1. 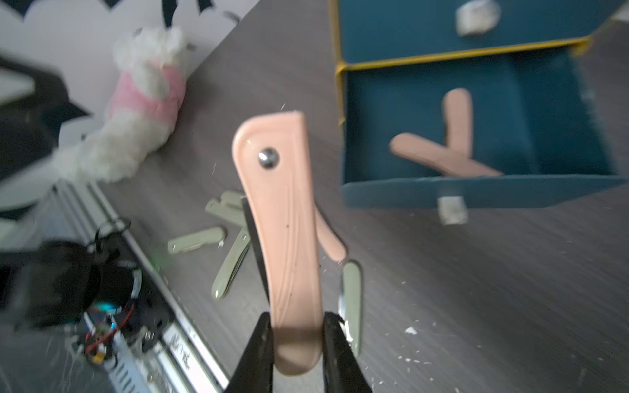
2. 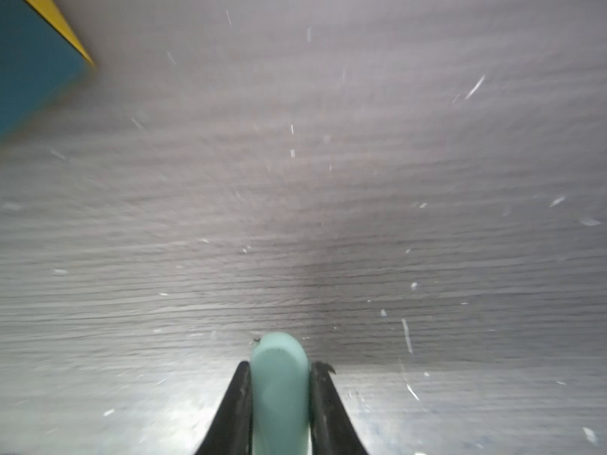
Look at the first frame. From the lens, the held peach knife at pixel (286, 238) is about 0.071m away.
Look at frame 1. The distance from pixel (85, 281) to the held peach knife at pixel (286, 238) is 0.340m.
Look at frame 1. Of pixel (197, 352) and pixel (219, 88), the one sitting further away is pixel (219, 88).
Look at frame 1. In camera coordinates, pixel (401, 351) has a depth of 0.252m.
